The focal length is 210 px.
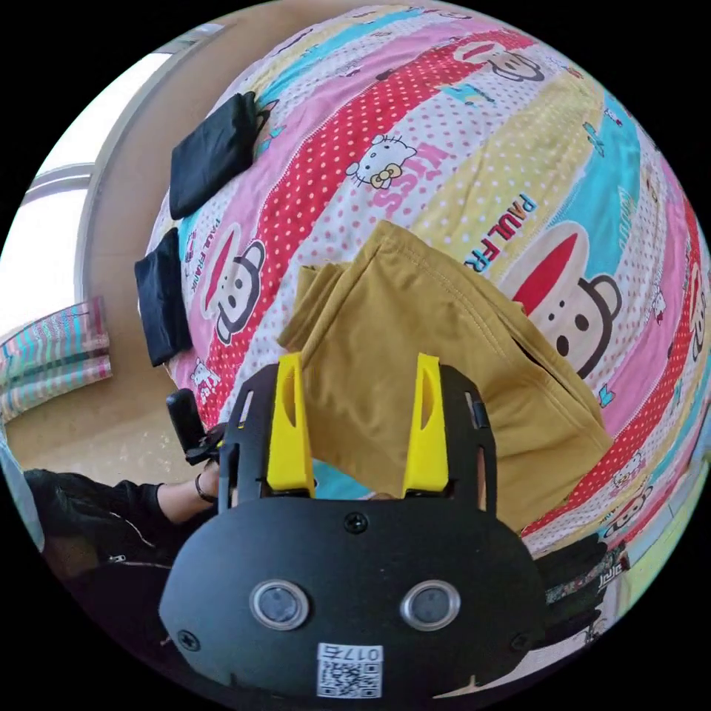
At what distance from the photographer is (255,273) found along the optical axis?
244mm

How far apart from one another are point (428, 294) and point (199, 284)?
1.231ft

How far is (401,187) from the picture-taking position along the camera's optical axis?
0.529 ft

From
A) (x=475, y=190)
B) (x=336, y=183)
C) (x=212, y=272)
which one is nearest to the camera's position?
(x=475, y=190)

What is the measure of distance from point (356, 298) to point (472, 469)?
0.547 ft

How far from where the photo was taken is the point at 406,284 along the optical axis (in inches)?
6.89

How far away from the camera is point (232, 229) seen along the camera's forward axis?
0.804ft

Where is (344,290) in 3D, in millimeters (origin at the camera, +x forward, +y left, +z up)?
(189, 9, 66)

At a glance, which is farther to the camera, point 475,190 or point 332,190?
point 332,190

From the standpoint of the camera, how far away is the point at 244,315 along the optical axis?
10.50 inches

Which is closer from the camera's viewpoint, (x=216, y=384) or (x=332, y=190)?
(x=332, y=190)

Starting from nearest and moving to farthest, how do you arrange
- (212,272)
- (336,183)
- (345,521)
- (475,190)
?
(345,521), (475,190), (336,183), (212,272)

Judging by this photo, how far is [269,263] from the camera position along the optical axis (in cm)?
23.3

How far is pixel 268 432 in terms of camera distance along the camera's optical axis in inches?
2.87

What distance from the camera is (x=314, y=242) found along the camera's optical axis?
20.6 centimetres

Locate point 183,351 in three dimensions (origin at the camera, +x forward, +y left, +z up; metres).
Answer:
(0.373, 0.388, 0.021)

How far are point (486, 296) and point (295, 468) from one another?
18.1cm

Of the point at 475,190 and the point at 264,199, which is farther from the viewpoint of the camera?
the point at 264,199

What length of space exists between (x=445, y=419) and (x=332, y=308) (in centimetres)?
15.2

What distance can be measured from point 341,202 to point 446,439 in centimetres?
23.6

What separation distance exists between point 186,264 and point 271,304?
0.26 m

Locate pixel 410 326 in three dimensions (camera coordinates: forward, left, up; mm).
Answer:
(182, -51, 31)

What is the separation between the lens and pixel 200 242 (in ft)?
0.91
